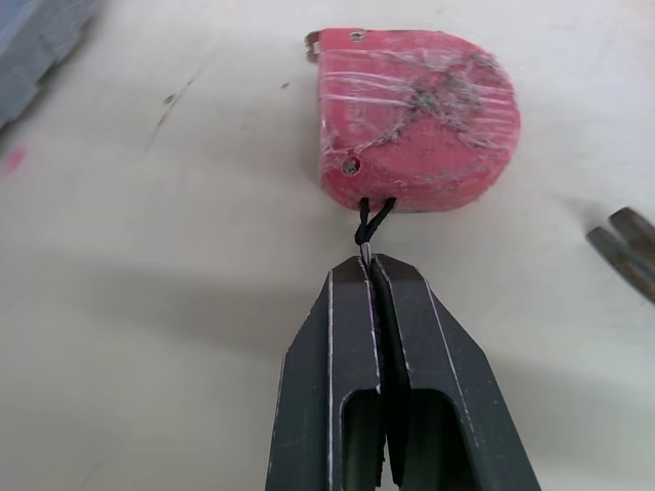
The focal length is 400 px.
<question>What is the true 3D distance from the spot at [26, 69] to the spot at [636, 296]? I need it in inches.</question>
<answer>7.2</answer>
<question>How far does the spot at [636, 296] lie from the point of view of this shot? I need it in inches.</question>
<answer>4.0</answer>
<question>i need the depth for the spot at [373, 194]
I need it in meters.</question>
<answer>0.100</answer>
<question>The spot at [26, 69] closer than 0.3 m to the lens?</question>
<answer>Yes.</answer>
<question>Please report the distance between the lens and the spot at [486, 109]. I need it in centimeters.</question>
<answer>10.3</answer>
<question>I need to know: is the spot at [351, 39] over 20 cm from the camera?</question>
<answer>No.</answer>
